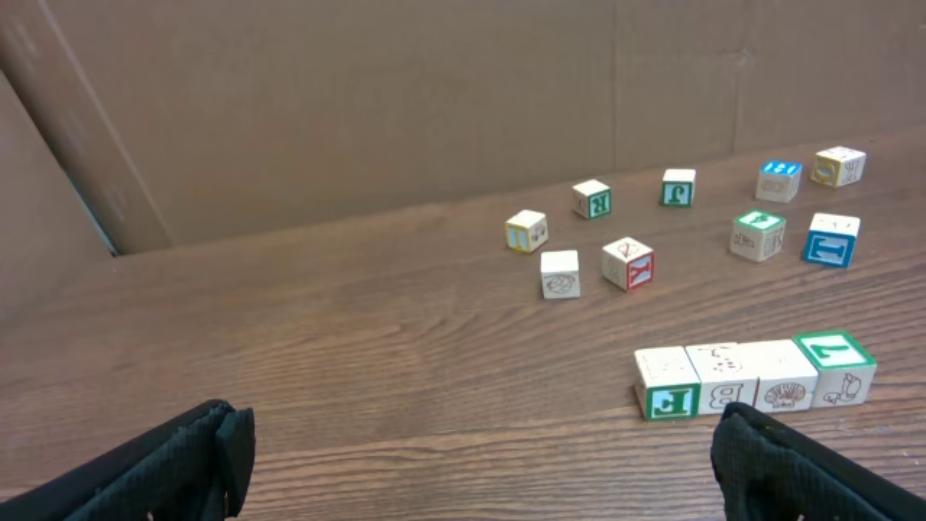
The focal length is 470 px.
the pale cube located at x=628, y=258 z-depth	0.378 m
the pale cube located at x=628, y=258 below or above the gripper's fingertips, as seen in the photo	above
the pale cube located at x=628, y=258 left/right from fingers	0.132 m right
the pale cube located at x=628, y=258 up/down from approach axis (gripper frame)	0.092 m down
